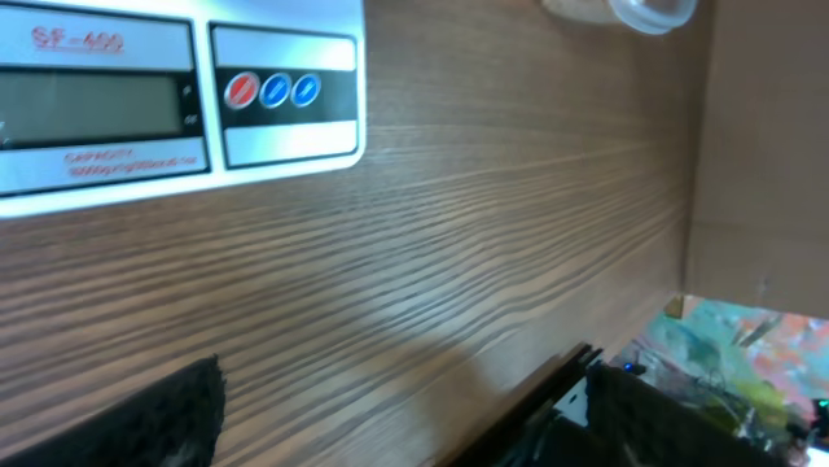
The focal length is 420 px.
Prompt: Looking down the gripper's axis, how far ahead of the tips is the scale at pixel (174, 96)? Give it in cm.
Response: Approx. 8.7 centimetres.

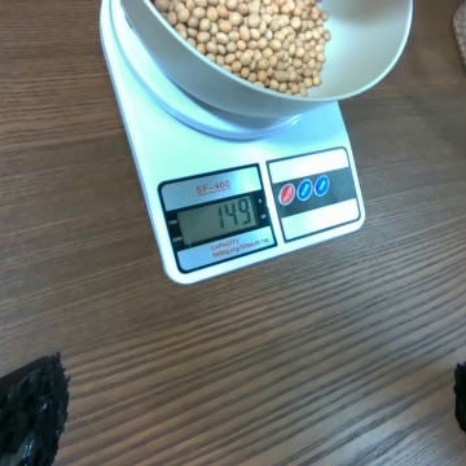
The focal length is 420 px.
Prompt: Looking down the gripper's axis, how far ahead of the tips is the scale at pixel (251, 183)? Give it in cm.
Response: Approx. 18.6 centimetres.

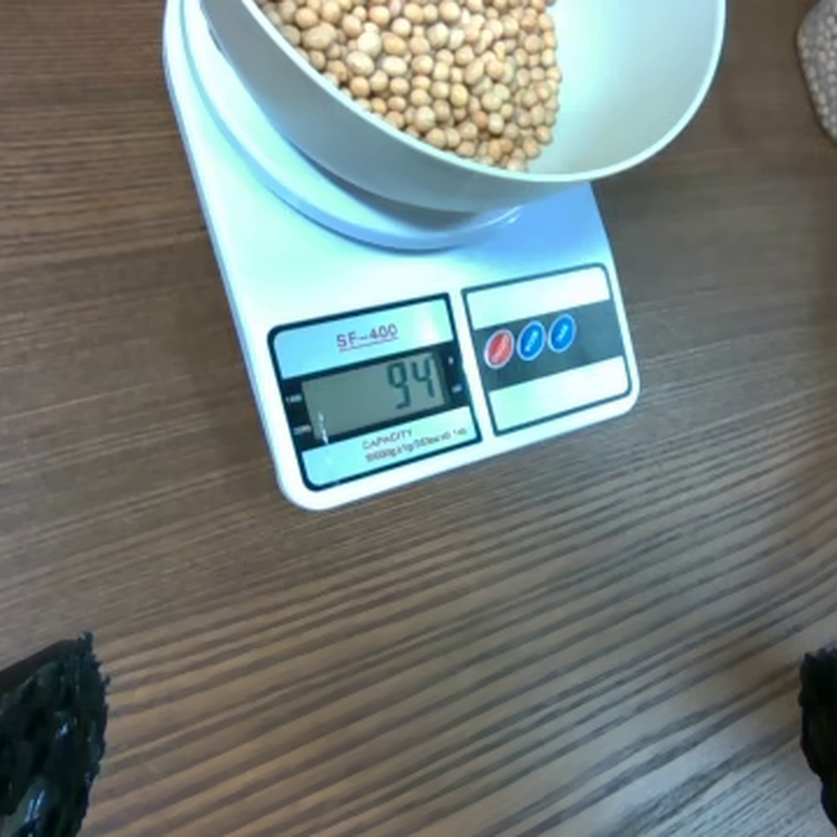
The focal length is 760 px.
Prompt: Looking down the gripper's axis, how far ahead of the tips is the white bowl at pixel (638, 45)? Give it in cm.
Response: Approx. 22.2 centimetres.

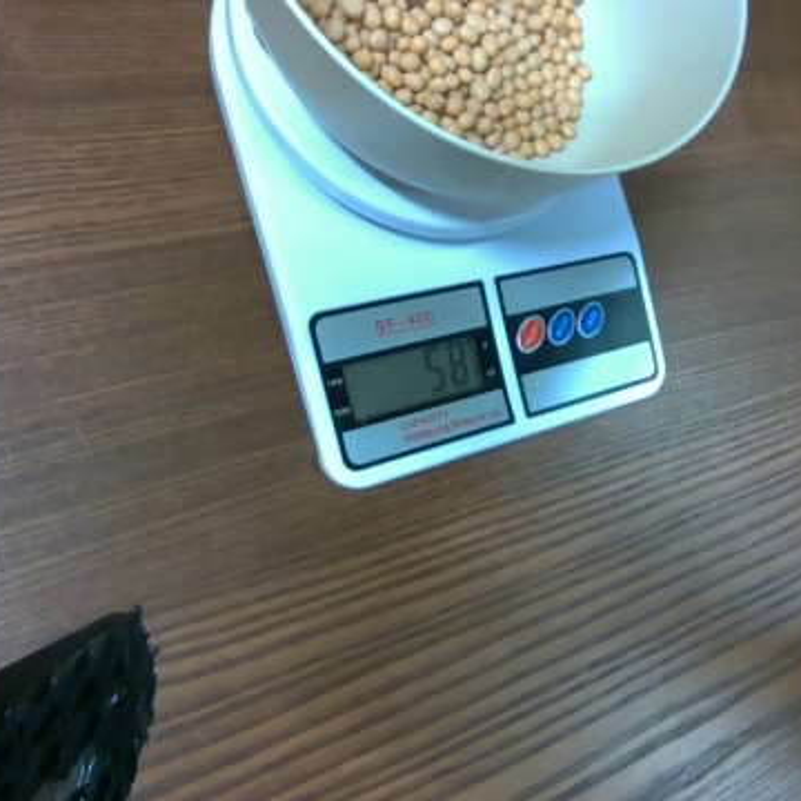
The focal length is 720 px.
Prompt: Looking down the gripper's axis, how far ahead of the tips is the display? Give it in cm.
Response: Approx. 16.7 centimetres.

